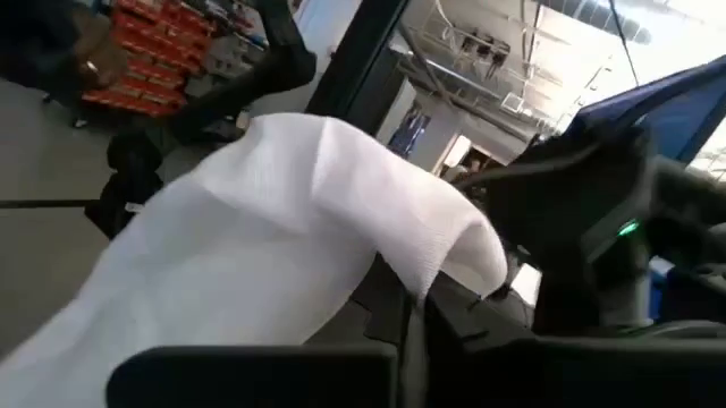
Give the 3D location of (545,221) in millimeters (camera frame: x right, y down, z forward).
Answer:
(80, 7, 163)

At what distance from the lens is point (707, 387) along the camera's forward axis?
3.5 cm

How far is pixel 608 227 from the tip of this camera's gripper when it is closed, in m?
0.105

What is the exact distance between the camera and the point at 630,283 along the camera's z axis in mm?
198

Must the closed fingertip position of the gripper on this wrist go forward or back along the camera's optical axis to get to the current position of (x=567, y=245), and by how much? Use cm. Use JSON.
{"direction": "forward", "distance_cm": 4.6}

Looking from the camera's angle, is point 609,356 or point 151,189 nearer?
point 609,356

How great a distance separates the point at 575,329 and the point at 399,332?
0.176m

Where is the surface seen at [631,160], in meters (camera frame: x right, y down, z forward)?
(0.122, -0.021, 0.167)

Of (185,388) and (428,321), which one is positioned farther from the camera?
(428,321)

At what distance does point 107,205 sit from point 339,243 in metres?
0.586

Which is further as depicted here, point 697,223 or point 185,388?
point 697,223

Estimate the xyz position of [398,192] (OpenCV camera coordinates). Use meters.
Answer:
(0.009, -0.004, 0.103)

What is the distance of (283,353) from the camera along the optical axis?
0.113 ft

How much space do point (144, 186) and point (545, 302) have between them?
0.573m

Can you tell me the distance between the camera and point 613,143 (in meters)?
0.172

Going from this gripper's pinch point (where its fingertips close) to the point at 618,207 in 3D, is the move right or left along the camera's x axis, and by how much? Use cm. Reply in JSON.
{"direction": "right", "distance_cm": 9.7}

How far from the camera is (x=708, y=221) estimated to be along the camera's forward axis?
199mm

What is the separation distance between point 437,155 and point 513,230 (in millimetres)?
4452

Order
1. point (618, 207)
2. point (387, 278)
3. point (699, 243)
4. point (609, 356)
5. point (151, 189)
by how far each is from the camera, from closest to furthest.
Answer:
point (609, 356) → point (387, 278) → point (618, 207) → point (699, 243) → point (151, 189)

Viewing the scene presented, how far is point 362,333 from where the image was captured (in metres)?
0.061

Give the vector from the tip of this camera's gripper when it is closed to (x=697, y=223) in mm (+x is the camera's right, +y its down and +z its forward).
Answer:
(170, -9, 89)

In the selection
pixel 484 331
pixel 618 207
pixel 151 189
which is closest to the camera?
pixel 484 331

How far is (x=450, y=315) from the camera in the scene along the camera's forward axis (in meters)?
0.067

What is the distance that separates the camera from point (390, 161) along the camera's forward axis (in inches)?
4.30

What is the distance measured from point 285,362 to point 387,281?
2.04 inches

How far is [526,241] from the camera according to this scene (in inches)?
6.37
